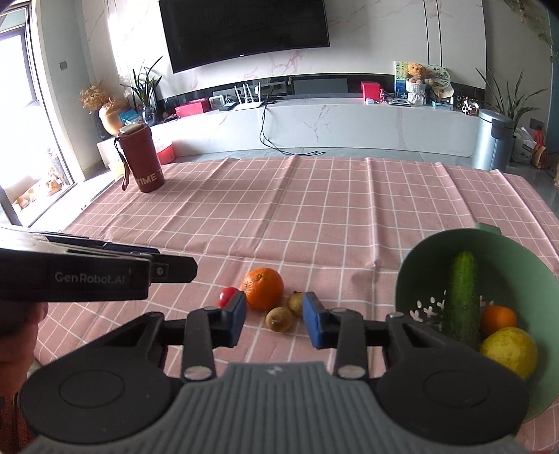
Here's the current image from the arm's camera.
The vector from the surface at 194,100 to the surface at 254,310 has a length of 214.3 cm.
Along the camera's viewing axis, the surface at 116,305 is 30.7 cm out.
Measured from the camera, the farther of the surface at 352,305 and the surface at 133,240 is the surface at 133,240.
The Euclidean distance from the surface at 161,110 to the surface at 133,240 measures 210.4 cm.
